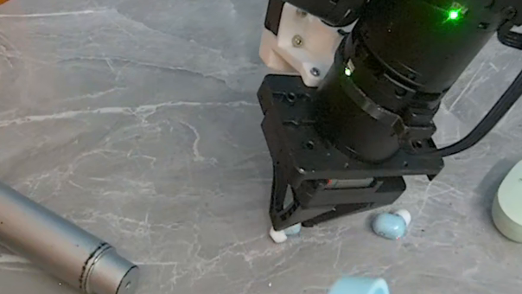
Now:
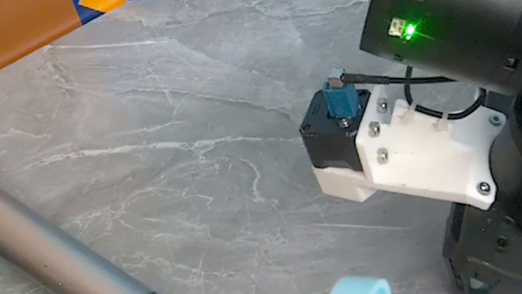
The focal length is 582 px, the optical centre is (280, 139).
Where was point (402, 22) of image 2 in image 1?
moved
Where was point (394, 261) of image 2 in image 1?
hidden
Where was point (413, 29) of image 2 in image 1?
moved
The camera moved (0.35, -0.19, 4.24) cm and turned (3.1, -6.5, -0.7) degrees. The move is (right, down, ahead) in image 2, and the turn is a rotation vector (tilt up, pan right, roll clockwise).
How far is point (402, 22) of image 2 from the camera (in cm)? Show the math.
In image 1: it moved, so can't triangulate
Depth ~ 19.4 cm
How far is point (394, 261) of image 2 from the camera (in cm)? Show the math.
In image 1: hidden, so can't triangulate
Depth ~ 36.4 cm
